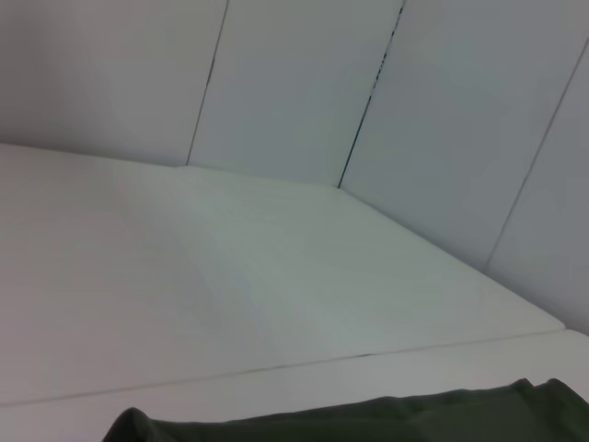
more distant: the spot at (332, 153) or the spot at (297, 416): The spot at (332, 153).
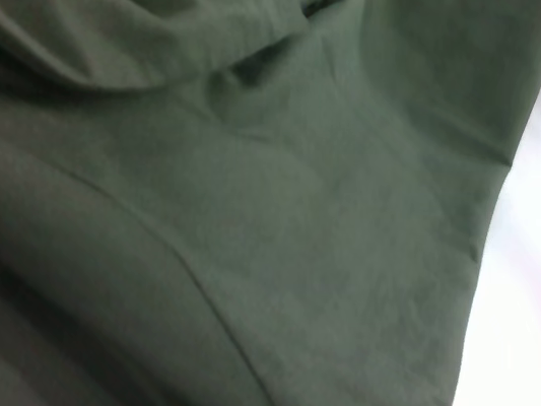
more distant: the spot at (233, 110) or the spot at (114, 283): The spot at (233, 110).
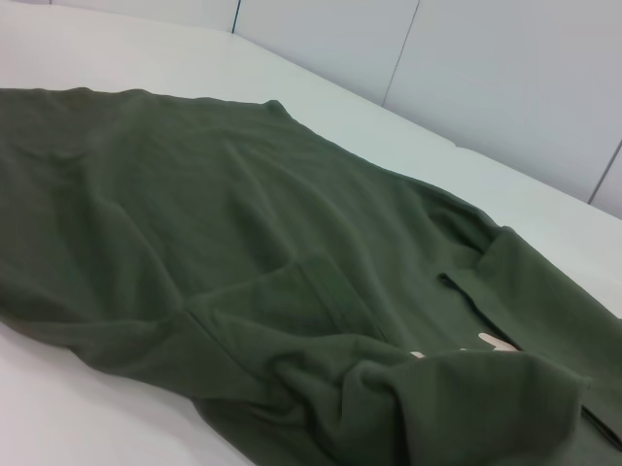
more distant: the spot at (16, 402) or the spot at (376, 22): The spot at (376, 22).
